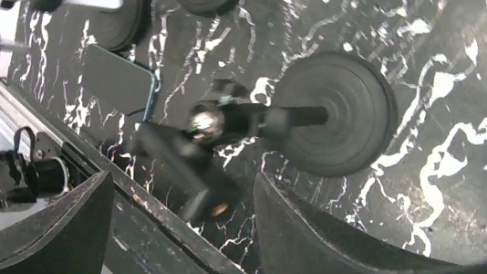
distance camera to the phone at (118,79) = 54.3 centimeters
fingertip-to-phone at (118,79) lateral offset = 9.5 centimeters left
